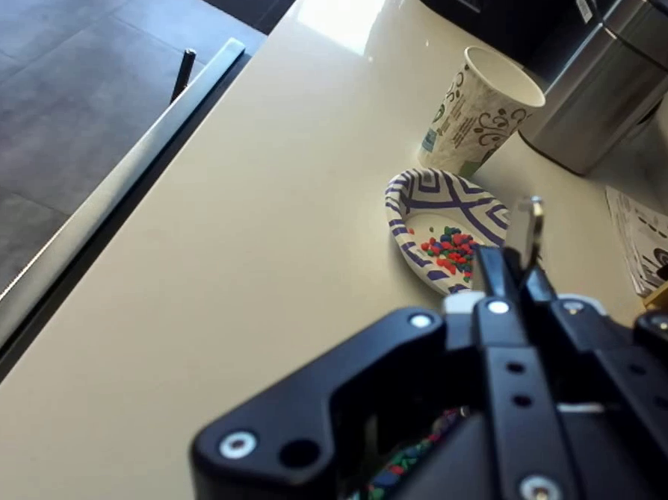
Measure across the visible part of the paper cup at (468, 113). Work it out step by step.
Physical span ~ 7.0 cm
Edge pixels: (442, 101), (512, 133)
Apparent span = sqrt((512 - 442)**2 + (133 - 101)**2) = 77 px
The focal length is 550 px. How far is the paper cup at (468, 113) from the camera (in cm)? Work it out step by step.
Distance from the camera = focal length * physical span / apparent span = 550 * 7.0 / 77 = 50.0 cm
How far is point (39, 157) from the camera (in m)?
1.325
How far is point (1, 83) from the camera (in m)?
1.413
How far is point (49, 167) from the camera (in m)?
1.318
